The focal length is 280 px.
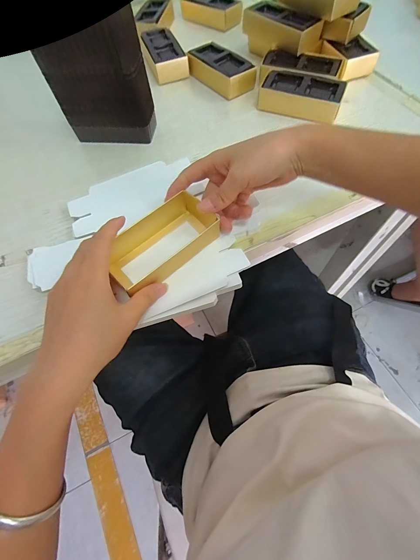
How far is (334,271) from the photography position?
0.655m

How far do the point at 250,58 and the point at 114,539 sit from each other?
3.915ft

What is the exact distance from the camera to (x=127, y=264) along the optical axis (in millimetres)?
292

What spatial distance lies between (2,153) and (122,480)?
2.778 ft

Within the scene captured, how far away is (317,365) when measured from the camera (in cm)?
35.3

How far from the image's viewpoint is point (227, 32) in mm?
524

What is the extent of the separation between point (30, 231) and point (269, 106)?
37.1cm

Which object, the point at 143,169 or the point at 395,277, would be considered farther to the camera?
the point at 395,277

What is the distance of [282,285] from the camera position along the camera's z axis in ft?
1.580

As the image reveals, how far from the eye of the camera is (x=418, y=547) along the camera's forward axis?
143 mm

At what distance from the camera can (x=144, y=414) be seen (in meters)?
0.378

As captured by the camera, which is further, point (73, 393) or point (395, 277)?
point (395, 277)

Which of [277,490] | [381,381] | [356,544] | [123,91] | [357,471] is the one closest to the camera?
[356,544]

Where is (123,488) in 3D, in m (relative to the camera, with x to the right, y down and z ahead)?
(-0.243, 0.585, 0.776)

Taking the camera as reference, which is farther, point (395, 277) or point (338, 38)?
point (395, 277)

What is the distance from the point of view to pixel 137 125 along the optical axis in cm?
36.9

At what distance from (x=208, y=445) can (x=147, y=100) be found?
44.7 centimetres

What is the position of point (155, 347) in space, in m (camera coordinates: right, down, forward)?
(-0.074, 0.092, 0.377)

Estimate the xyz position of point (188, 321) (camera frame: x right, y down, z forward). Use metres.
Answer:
(-0.078, 0.153, 1.016)

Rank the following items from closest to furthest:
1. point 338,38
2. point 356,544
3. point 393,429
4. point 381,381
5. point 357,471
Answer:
1. point 356,544
2. point 357,471
3. point 393,429
4. point 338,38
5. point 381,381

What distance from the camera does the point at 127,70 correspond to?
0.317 m

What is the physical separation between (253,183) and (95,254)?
0.151m
